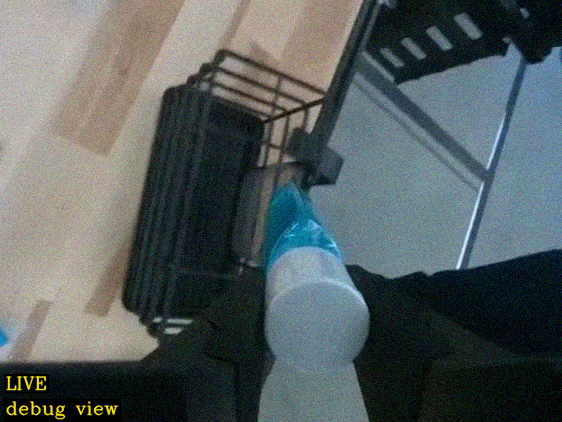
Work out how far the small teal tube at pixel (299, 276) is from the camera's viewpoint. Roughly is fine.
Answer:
Around 0.08 m.
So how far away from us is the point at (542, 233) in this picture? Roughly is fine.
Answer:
Looks like 2.20 m.
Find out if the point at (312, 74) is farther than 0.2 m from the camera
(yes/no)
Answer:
yes
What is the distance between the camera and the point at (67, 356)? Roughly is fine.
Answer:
Close to 0.24 m.
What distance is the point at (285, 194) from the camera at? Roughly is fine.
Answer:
Estimated at 0.15 m.
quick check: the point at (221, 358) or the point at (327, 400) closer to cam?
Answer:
That's the point at (221, 358).
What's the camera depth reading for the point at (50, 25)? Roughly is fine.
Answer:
Its depth is about 0.23 m.
